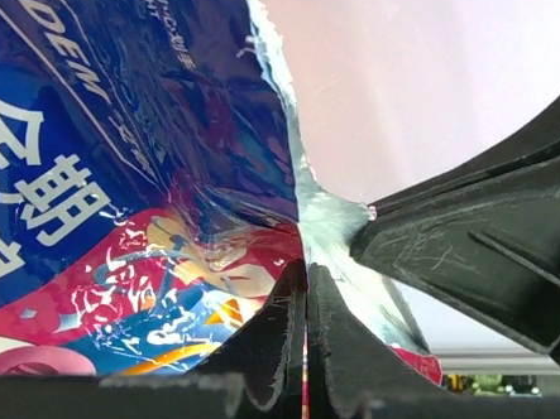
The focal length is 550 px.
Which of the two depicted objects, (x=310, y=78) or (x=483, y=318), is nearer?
(x=483, y=318)

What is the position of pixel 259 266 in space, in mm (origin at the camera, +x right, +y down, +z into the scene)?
(-5, 16, 155)

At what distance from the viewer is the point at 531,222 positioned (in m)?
0.163

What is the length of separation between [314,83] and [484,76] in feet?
0.607

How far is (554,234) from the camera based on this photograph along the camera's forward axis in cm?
16.8

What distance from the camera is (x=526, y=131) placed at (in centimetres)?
17.4

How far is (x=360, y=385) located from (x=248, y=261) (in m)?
0.086

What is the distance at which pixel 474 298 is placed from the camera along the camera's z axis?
0.174 meters

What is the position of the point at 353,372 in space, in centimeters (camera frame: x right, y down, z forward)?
(1.0, 2.3, 7.7)

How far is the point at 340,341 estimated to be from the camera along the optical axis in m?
0.091

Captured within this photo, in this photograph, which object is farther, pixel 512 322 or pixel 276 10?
pixel 276 10

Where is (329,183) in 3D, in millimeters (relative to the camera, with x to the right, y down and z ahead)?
(65, -33, 706)

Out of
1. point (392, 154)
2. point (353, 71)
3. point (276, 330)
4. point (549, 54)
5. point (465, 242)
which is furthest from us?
point (392, 154)

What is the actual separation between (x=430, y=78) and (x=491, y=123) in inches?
3.45

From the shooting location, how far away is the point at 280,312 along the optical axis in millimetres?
105

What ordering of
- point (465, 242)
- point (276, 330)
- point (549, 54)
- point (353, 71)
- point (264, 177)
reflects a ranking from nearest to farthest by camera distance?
point (276, 330) → point (264, 177) → point (465, 242) → point (549, 54) → point (353, 71)

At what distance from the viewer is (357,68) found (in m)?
0.594

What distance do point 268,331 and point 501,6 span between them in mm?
521

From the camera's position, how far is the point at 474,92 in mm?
581

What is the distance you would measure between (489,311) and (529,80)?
1.511ft

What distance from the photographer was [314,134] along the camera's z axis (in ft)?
2.168

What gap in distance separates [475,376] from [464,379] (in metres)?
0.017

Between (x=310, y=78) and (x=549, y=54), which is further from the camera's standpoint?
(x=310, y=78)
